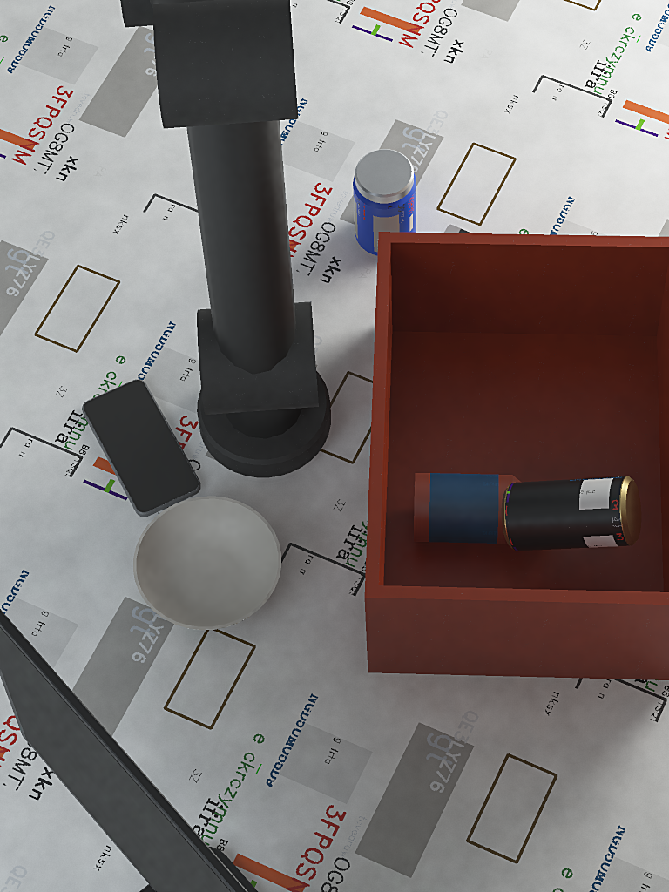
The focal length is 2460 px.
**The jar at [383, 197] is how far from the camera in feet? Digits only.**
8.3

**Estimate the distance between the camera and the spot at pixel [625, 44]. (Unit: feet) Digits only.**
9.0

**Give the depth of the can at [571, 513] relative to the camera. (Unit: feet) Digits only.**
7.6

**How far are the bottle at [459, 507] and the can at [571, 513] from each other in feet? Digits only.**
0.4

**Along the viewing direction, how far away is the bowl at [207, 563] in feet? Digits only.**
8.0

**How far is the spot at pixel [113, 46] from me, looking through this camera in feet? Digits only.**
9.1

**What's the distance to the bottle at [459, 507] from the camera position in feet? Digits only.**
7.9

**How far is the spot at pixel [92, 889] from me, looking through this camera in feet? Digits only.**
7.5

